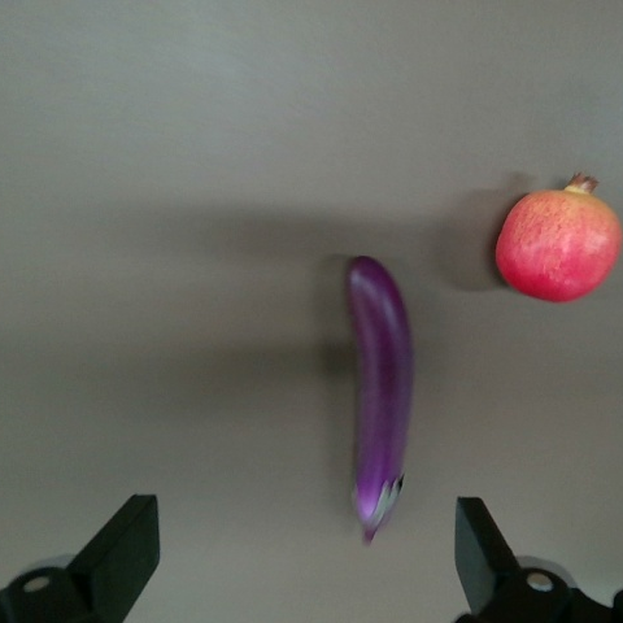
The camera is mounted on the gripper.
distance between the eggplant at (379, 386) and the red fruit at (560, 242) (millimeters): 155
camera-to-red fruit at (560, 242) distance (millimeters): 317
the eggplant at (379, 386) real width (millimeters): 40
